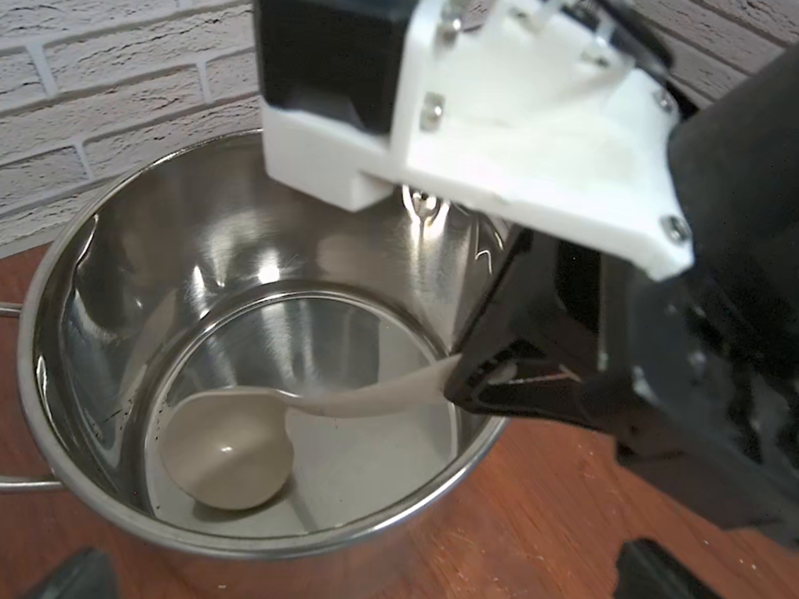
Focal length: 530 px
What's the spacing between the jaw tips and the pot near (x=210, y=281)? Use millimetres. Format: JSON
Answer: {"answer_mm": 336}
